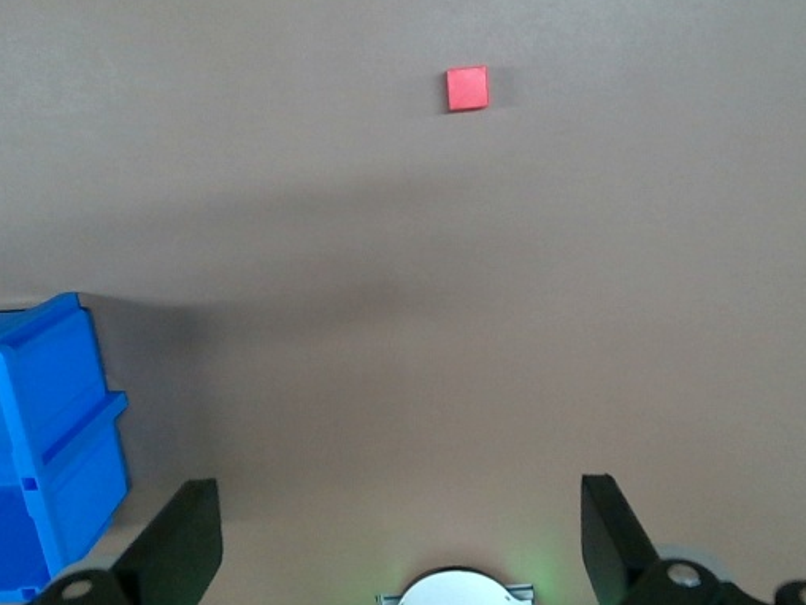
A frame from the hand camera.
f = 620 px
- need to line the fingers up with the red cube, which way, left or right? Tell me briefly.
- I'd say right.
